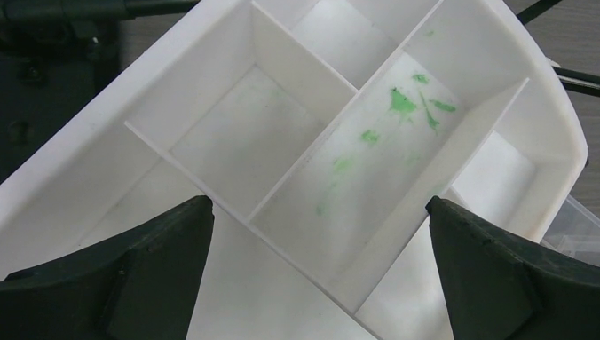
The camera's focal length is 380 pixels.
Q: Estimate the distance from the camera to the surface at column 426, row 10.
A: Estimated at 0.169 metres.
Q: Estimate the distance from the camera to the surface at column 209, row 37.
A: Estimated at 0.140 metres.
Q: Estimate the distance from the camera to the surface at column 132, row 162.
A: Estimated at 0.159 metres.
